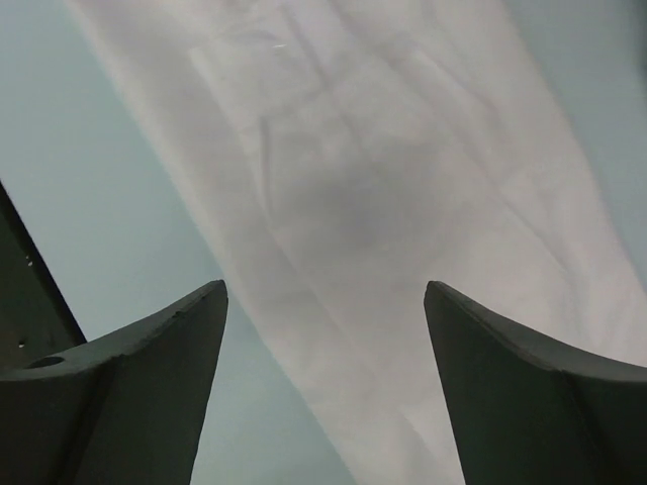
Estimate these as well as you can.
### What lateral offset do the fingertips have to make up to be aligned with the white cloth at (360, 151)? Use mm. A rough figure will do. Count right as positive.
+23

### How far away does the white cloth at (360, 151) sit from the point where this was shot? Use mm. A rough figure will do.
273

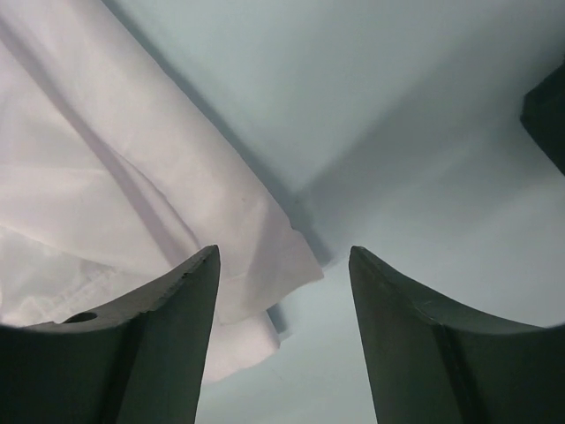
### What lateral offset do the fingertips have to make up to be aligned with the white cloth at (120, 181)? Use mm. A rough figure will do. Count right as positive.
-104

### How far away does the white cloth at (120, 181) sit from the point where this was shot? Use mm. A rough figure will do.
217

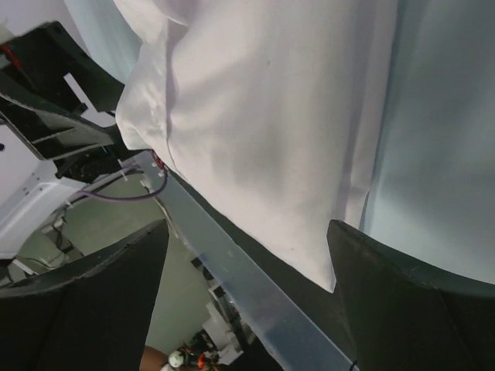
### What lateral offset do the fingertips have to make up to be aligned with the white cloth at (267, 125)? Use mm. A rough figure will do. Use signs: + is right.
+9

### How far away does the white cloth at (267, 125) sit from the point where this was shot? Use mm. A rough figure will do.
145

